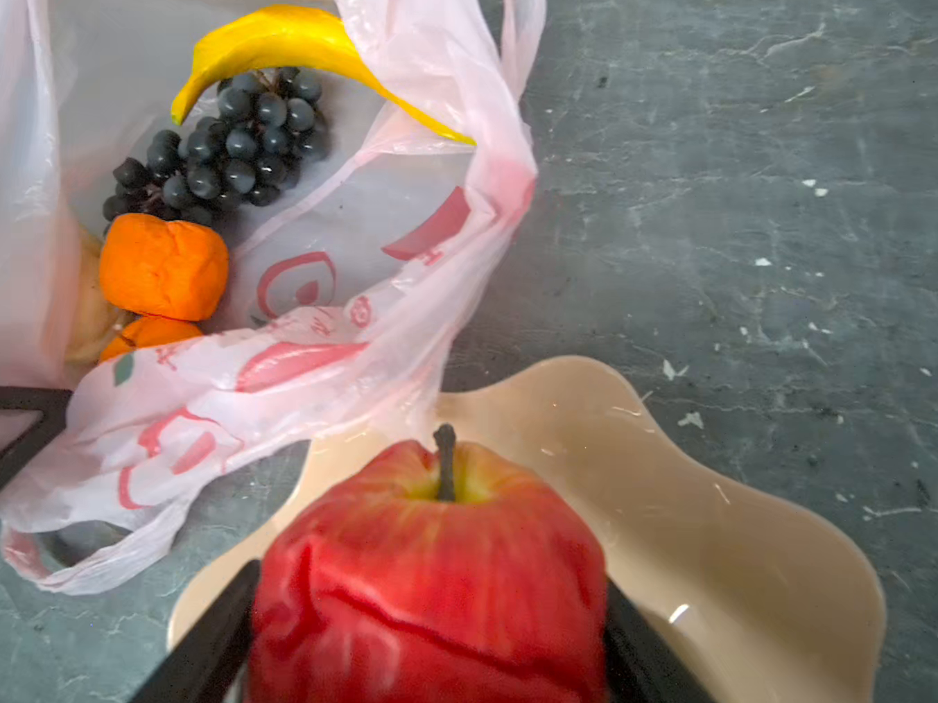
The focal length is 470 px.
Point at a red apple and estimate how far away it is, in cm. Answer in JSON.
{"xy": [429, 615], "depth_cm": 6.4}
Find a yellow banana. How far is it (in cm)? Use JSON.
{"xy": [285, 34], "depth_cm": 25.5}
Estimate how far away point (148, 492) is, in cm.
20.1
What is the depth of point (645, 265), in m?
0.258
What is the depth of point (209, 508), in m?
0.256
